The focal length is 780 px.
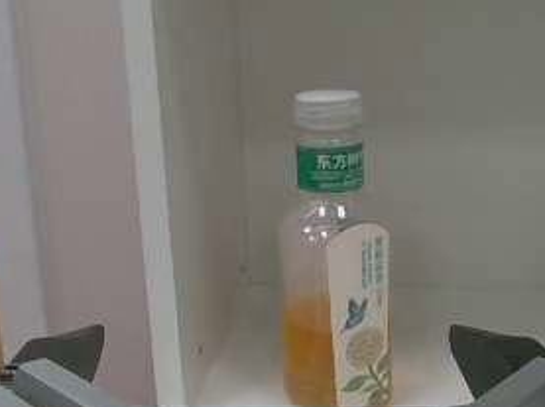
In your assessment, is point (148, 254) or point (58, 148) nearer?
point (148, 254)

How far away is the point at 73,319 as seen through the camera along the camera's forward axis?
0.775 metres

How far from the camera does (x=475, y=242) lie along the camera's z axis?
682 millimetres

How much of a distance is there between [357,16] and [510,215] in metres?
0.214

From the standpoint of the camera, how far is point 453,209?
26.64 inches

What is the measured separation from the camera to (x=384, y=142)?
2.197 ft

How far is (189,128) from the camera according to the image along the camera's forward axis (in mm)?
510

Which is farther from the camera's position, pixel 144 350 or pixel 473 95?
pixel 144 350

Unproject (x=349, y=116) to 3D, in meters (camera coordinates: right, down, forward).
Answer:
(0.044, -0.051, 0.453)

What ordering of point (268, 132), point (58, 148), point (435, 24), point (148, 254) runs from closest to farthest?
point (148, 254)
point (435, 24)
point (268, 132)
point (58, 148)

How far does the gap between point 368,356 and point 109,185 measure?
346mm

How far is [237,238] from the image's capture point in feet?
2.166

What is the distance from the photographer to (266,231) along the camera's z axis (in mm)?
705

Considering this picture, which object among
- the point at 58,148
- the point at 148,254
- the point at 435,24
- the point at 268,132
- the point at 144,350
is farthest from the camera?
the point at 144,350

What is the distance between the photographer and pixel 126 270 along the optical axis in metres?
0.751

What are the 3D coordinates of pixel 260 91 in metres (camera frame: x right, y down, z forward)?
(-0.011, -0.098, 0.672)

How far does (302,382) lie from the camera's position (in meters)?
0.493

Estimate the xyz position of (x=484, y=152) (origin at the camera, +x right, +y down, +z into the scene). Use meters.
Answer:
(0.178, -0.044, 0.660)

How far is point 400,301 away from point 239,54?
0.828 feet

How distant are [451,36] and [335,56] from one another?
0.096 meters

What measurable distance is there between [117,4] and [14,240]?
250 mm

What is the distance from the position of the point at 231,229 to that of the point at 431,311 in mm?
178

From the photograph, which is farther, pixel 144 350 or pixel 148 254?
pixel 144 350
